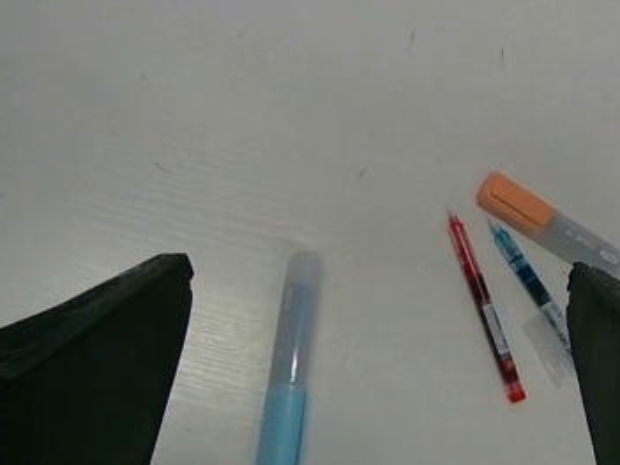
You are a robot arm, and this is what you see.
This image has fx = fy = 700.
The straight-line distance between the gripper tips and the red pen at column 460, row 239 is 274 mm.
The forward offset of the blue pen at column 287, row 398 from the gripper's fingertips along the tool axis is 64 mm.
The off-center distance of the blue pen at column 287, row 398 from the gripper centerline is 54 mm to the left.
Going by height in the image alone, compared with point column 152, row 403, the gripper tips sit higher.
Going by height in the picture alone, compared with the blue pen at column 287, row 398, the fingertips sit higher.
